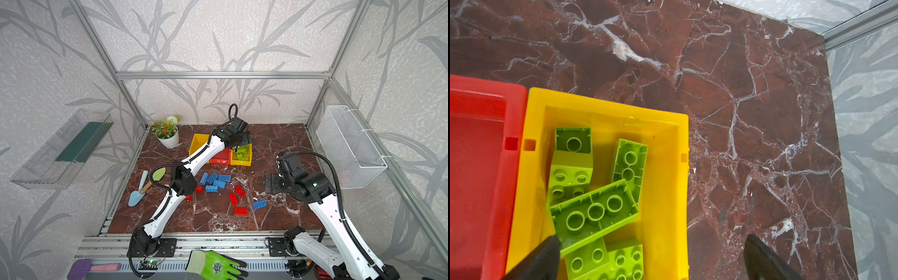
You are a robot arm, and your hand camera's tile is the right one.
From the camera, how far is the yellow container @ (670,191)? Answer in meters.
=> 0.171 m
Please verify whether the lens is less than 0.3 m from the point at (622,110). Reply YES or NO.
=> YES
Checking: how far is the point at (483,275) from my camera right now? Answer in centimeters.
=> 9.9 cm
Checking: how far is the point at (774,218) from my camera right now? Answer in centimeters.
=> 32.7 cm
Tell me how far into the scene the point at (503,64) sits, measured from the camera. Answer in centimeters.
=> 17.0 cm
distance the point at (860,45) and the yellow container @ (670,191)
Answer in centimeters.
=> 52.0 cm
